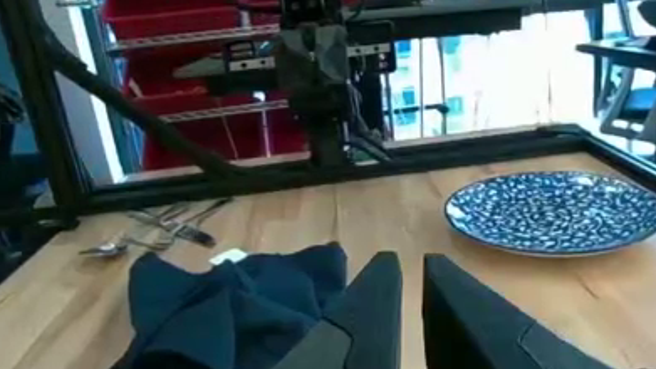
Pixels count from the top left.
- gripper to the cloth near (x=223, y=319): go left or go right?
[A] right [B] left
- [B]
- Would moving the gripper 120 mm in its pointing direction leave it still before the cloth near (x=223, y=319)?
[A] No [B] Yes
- [B]
